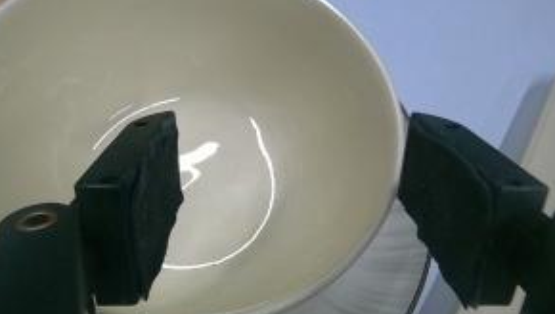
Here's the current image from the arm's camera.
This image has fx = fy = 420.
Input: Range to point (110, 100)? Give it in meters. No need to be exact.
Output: 0.15 m.
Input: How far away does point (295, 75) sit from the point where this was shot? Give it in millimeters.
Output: 155 mm.
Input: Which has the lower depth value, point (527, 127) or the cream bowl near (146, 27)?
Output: The cream bowl near (146, 27).
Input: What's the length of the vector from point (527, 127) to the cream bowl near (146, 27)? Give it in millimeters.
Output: 204 mm.
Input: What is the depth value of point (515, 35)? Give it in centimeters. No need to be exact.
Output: 28 cm.
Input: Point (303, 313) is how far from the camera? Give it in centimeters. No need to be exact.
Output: 15 cm.
